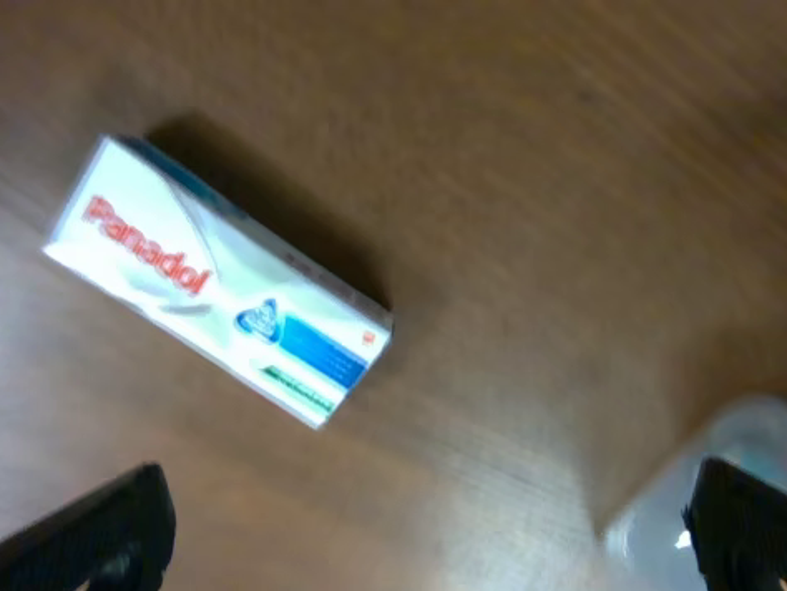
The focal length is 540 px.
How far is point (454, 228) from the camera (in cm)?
21.4
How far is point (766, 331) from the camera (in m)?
0.229
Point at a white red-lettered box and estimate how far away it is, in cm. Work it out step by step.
Location: (153, 238)
Endpoints: (78, 186), (364, 371)
Size in pixels = √((364 − 78)² + (371 − 186)²) = 341 px
Real size ≈ 11.8 cm
Distance from the camera = focal length × real size ÷ size in pixels = 540 × 11.8 ÷ 341 = 18.7 cm
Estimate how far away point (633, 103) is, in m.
0.199
